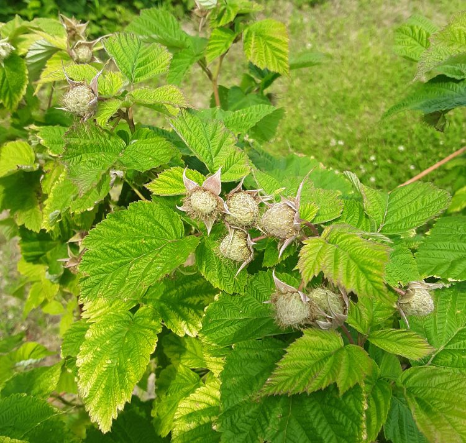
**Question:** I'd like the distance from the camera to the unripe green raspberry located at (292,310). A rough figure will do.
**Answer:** 19 cm

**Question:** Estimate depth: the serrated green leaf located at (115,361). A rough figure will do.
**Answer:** 23 cm

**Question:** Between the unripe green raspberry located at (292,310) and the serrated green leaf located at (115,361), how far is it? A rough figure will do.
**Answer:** 8 cm

